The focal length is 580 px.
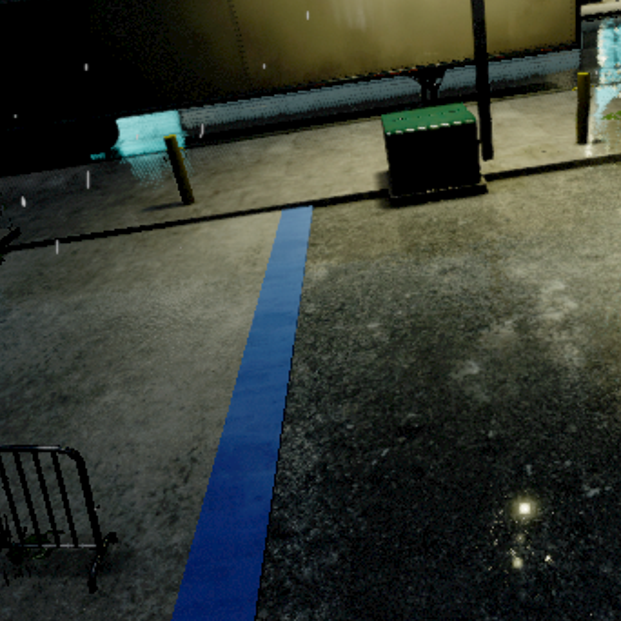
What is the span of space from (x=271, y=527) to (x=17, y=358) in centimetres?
408

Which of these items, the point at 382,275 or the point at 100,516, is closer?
the point at 100,516

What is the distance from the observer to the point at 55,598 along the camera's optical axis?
400 centimetres

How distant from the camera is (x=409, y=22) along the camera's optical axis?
12.2m

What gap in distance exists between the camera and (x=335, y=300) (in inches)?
262

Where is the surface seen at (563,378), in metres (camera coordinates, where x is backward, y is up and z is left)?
(-4.74, -0.56, -2.14)

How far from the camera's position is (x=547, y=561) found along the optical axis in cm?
347

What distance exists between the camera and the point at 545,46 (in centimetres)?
1224

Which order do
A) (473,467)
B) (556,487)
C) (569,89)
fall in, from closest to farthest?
(556,487), (473,467), (569,89)

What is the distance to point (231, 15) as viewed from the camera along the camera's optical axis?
1244cm

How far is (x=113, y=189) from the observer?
1195cm

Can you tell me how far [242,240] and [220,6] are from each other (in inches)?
268

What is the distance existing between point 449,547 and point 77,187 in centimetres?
1127

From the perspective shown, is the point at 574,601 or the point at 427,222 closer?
the point at 574,601

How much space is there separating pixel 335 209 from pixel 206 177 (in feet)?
11.8

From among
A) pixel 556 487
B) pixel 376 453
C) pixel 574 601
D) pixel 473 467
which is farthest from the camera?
pixel 376 453

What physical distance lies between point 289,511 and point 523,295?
3.29 m

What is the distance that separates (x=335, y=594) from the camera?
3656 millimetres

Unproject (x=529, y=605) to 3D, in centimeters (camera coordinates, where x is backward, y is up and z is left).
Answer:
(-330, -162, -123)

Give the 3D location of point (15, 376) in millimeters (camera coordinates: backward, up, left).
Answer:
(-6550, -628, 2986)

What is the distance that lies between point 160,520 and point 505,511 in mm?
2376

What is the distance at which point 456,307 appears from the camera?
236 inches
